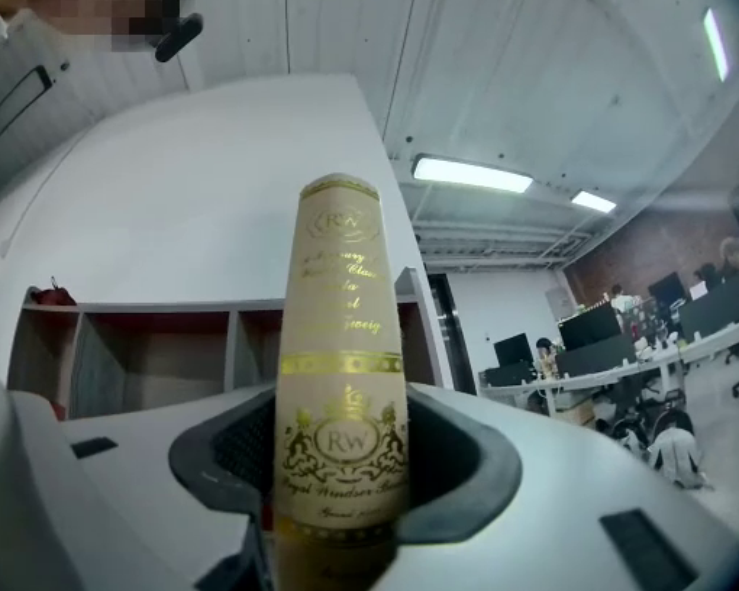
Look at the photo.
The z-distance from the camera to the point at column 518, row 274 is 403 cm.
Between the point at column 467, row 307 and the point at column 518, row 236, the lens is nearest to the point at column 518, row 236.
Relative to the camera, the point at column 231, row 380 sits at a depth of 22 cm.
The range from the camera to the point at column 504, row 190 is 168 cm.
